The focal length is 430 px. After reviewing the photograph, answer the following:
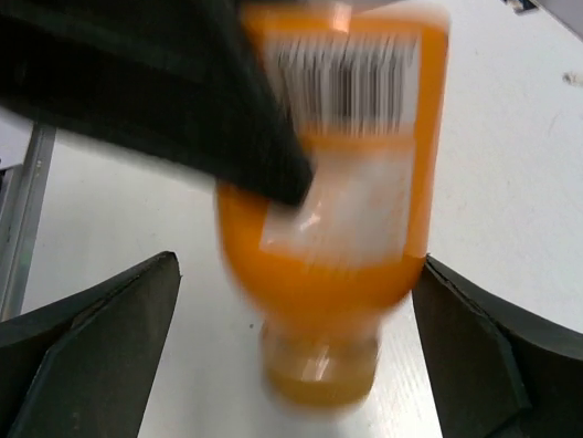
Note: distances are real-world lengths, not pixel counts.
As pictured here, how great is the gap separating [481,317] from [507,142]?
16.68 inches

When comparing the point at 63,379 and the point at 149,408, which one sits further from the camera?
the point at 149,408

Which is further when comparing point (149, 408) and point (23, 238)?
point (23, 238)

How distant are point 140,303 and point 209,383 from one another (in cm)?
26.0

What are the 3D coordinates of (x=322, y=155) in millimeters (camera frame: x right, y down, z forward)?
(8, -15, 103)

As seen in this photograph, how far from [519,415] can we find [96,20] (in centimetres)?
11.9

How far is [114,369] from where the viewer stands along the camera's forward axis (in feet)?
0.35

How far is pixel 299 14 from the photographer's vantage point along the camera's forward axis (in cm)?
9.8

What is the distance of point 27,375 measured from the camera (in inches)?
2.91

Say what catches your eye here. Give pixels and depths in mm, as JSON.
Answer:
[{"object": "bottle", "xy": [334, 209], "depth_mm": 106}]

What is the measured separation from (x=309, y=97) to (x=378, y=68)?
0.055 ft

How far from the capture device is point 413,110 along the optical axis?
102 millimetres

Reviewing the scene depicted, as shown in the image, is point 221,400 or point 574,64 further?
point 574,64

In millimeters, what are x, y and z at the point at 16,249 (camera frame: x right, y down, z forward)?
(-300, 33, 481)

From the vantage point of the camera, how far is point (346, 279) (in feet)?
0.36

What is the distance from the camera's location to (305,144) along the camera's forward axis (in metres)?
0.10

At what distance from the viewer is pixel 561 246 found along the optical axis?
0.37 m

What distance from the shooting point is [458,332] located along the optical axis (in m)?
0.10
